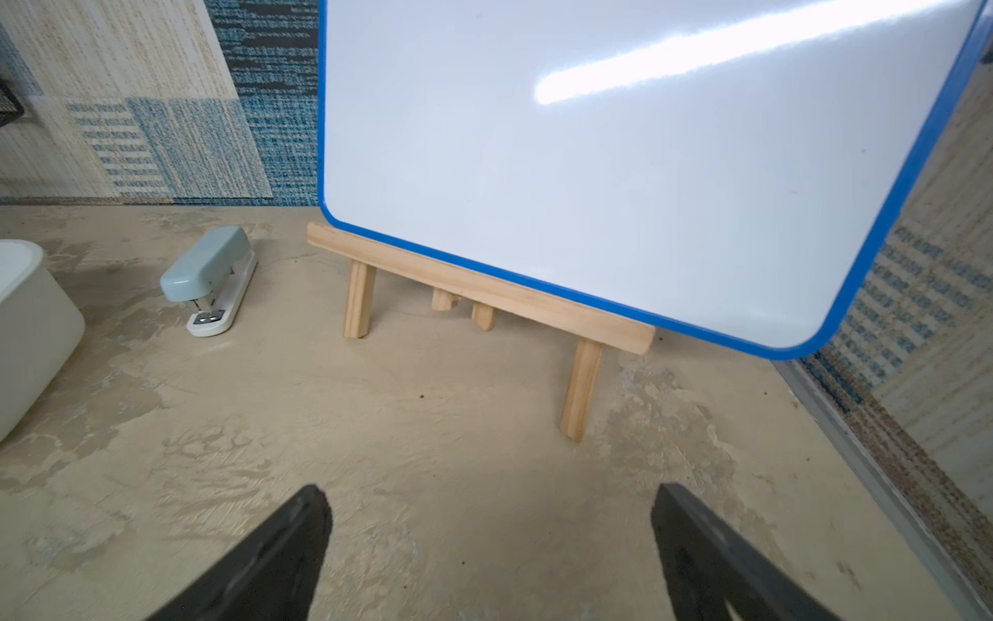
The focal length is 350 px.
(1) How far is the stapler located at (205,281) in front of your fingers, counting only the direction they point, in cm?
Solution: 17.9 cm.
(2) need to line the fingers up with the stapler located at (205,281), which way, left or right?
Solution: Left.
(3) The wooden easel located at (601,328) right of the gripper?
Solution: Yep.
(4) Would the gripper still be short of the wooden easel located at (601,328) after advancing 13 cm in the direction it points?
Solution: Nope.
